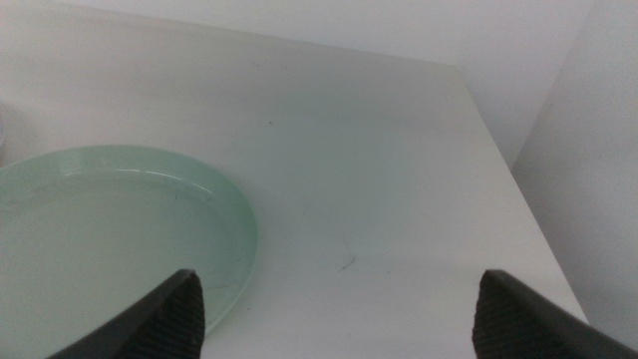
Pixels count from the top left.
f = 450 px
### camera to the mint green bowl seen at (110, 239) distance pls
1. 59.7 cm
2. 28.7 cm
2

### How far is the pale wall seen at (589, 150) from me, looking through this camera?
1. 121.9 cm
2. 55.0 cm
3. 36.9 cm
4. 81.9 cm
2

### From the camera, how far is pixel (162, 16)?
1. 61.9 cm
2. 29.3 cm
1

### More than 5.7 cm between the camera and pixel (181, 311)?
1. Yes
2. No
1

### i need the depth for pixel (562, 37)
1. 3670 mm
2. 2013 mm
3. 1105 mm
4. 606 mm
4

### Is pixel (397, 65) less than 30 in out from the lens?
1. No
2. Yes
2

